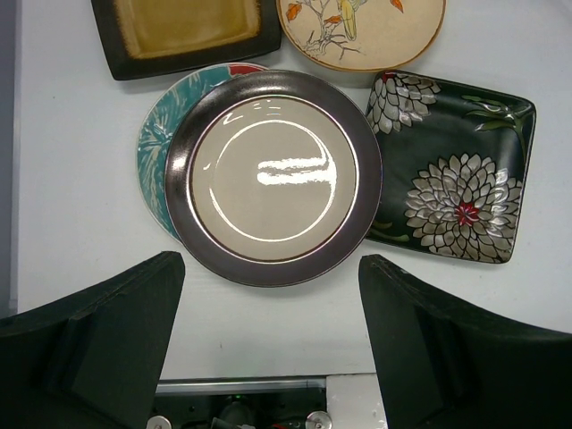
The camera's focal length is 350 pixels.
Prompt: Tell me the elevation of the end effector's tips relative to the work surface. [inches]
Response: Roughly 10 in.

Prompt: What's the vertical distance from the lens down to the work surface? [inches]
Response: Roughly 16 in.

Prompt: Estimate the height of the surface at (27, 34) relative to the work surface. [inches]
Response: Roughly 0 in.

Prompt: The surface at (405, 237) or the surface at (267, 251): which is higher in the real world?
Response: The surface at (267, 251).

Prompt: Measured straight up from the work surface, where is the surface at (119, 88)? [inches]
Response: Roughly 0 in.

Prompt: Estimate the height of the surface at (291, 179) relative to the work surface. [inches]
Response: Roughly 1 in.

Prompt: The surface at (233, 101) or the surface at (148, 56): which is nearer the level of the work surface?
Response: The surface at (148, 56).

